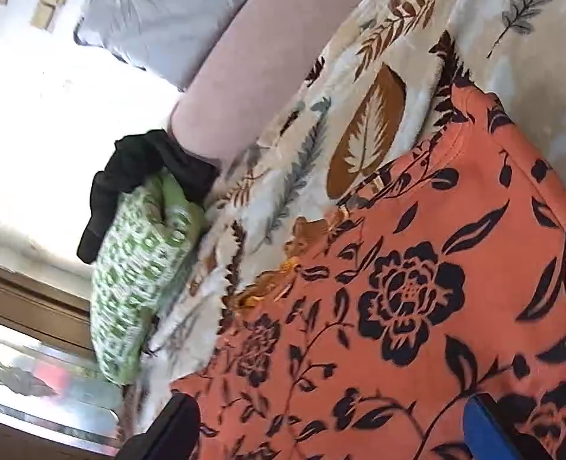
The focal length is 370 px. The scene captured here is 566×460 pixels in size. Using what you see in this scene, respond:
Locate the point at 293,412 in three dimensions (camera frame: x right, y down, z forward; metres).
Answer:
(0.006, 0.129, 0.238)

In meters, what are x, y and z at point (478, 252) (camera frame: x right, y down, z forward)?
(0.100, 0.009, 0.169)

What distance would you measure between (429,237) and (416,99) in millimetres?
182

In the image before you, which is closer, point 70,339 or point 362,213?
point 362,213

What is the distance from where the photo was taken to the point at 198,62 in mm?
720

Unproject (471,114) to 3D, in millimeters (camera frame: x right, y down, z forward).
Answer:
(117, -79, 204)

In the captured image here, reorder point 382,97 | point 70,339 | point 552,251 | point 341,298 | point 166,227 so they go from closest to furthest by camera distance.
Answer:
point 552,251, point 341,298, point 382,97, point 166,227, point 70,339

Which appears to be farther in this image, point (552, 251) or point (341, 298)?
point (341, 298)

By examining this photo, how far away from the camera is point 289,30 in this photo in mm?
568

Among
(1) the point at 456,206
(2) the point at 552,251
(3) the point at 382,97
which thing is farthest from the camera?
(3) the point at 382,97

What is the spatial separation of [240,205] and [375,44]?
349 mm

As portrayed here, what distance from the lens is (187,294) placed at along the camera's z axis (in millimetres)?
671

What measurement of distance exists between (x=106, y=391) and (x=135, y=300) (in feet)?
2.370

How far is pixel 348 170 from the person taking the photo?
38.4cm

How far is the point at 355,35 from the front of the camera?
512 millimetres

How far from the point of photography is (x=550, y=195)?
134mm

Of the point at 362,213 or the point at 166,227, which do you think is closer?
the point at 362,213

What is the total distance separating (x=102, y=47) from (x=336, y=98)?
623 mm

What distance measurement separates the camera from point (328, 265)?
0.943ft

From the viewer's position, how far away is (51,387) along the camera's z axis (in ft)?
3.445

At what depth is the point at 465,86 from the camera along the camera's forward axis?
0.213m

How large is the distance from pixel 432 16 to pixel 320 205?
0.268 meters

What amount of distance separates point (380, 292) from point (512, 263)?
0.093 meters
